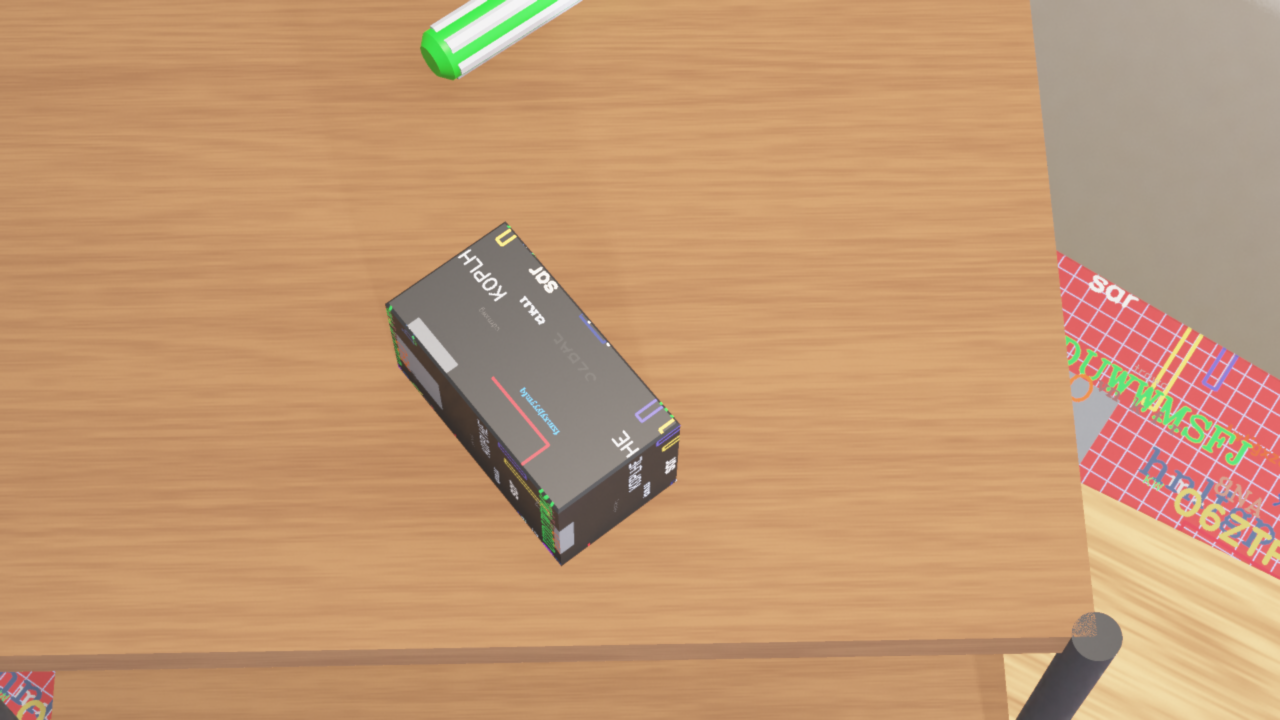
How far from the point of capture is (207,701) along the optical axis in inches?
29.84

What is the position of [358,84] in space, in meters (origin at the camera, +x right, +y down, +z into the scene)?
(-0.084, -0.083, 0.689)

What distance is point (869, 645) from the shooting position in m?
0.626

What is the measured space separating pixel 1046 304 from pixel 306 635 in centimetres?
23.0

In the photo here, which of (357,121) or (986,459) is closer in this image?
(986,459)

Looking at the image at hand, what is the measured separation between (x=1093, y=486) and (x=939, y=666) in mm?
221

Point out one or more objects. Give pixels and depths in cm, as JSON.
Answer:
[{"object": "box", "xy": [534, 392], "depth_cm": 60.3}]

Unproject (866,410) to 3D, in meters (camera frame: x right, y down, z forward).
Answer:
(0.064, 0.014, 0.648)

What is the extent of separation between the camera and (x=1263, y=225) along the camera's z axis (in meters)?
1.458

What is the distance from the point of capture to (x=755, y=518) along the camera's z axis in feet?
2.084

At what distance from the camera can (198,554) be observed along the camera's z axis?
0.629 metres

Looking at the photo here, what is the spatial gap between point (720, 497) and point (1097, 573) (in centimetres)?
35.3

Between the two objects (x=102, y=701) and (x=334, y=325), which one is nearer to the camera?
(x=334, y=325)

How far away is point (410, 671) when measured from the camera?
0.763 meters

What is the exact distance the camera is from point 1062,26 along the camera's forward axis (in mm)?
1414

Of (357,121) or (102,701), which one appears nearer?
(357,121)

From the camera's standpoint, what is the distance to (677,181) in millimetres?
677
